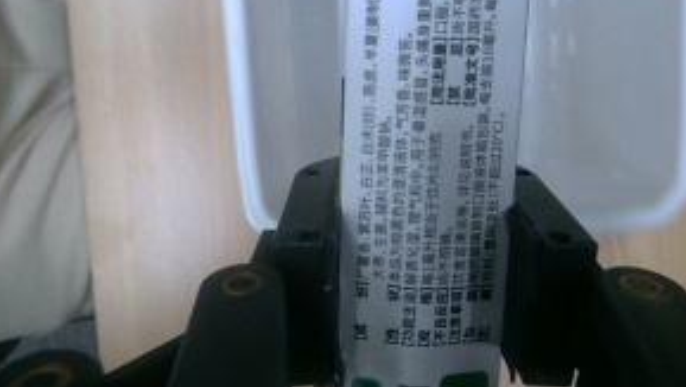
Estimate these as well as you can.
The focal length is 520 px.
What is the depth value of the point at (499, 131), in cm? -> 8.3 cm.
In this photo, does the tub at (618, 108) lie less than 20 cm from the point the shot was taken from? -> No.
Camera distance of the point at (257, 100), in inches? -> 12.4 in.
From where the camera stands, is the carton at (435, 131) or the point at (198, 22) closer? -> The carton at (435, 131).
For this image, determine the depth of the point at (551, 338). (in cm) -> 8.0 cm.
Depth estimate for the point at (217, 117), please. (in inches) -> 12.4 in.
